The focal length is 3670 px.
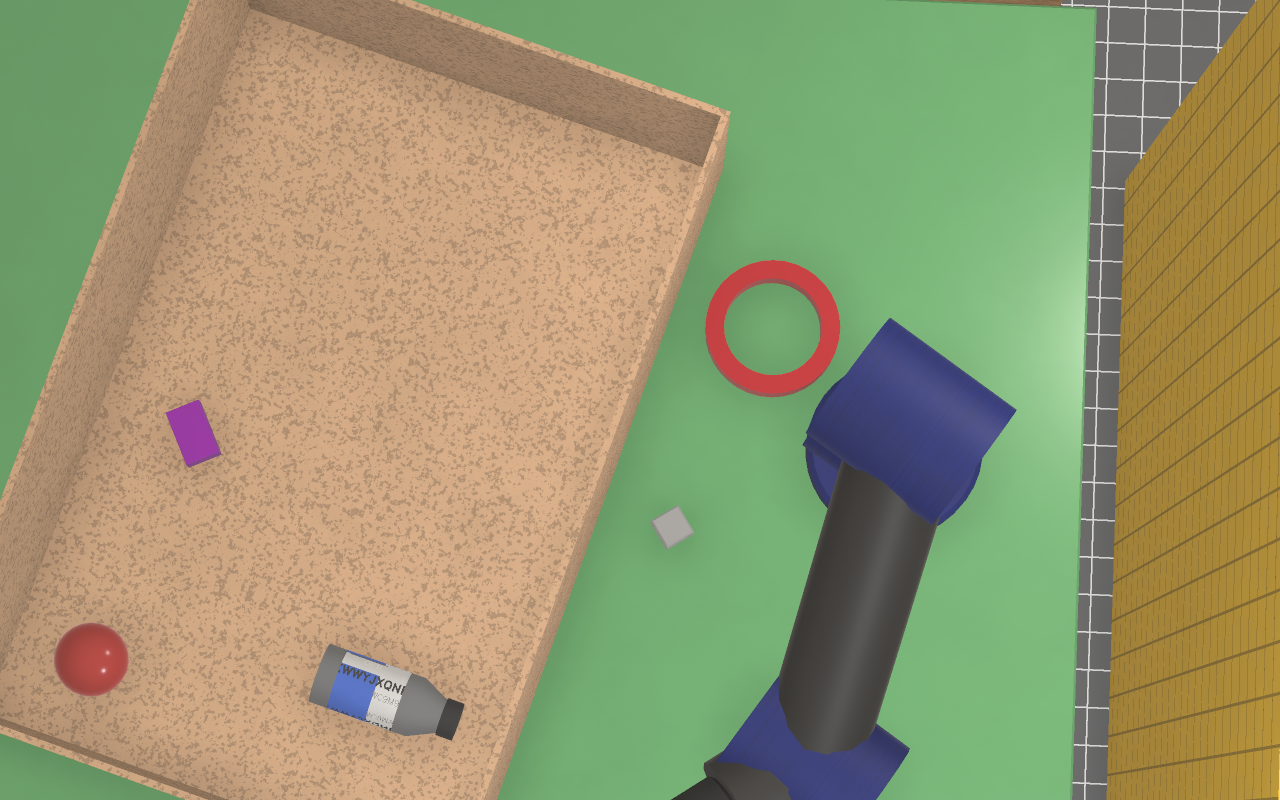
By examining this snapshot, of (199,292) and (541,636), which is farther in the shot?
(199,292)

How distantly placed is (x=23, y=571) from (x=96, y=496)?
99mm

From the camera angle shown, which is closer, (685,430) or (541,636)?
(541,636)

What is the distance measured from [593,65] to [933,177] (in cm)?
34.7

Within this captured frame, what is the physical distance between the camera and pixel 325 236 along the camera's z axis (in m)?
2.880

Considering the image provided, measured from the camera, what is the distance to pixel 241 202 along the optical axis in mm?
2884

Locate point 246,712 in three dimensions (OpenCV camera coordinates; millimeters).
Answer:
(-304, 241, 2834)

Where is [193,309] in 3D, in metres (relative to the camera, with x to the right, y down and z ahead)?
(-0.350, -0.071, 2.873)

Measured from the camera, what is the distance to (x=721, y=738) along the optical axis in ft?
9.303

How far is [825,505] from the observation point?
2.851 m

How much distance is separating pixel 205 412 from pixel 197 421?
23 mm

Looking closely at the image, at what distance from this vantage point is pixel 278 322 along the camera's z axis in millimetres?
2872

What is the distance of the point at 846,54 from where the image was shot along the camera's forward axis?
290.2cm

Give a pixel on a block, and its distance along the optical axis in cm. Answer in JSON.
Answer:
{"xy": [672, 527], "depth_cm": 283.1}

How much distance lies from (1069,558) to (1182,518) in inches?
13.82

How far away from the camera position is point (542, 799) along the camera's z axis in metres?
2.829

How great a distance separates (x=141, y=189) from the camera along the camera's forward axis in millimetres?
2722

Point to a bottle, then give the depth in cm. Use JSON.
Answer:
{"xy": [383, 695], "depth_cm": 278.9}
